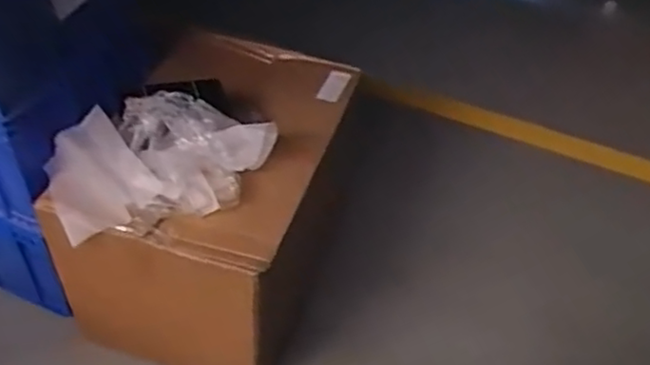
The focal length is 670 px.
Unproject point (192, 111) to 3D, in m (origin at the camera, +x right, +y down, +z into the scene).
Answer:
(-0.220, -0.118, 1.120)

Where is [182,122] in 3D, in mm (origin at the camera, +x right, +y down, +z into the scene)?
(-232, -99, 1101)

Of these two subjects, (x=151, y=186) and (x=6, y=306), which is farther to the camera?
(x=6, y=306)

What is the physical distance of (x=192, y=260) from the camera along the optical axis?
1.073 metres

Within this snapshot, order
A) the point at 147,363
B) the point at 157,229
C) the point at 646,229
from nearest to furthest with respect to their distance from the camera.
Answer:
the point at 157,229
the point at 147,363
the point at 646,229

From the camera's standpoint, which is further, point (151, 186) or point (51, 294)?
point (51, 294)

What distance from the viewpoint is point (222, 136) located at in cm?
113.3

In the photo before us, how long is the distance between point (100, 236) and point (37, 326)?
0.373 m

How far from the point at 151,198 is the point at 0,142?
0.793ft

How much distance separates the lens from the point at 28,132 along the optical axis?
1.085 m

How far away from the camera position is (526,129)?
1.829m

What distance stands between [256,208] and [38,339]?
531 mm

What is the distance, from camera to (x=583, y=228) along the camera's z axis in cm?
192.4

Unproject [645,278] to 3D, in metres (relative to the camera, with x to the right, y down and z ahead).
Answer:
(0.923, 0.275, 1.940)

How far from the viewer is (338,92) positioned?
134.6 centimetres

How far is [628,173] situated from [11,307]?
156.4 centimetres

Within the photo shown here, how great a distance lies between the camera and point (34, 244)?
1.193m

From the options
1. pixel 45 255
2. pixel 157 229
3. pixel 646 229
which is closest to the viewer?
pixel 157 229

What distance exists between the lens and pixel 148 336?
1.297 meters

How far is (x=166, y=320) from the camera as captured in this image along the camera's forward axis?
4.069ft

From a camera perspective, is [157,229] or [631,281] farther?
[631,281]

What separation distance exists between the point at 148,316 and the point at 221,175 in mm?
326

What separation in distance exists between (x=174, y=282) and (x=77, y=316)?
293 millimetres
